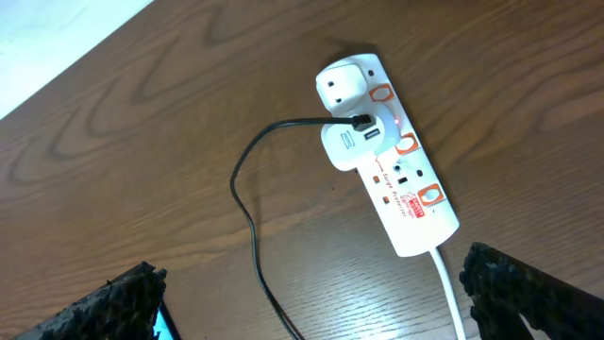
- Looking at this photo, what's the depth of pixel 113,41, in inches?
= 17.2
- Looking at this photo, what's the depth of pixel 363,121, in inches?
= 10.5
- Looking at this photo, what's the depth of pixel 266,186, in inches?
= 14.6
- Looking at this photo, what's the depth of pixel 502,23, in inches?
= 11.3
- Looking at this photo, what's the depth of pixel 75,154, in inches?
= 18.6
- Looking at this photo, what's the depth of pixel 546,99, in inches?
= 10.9
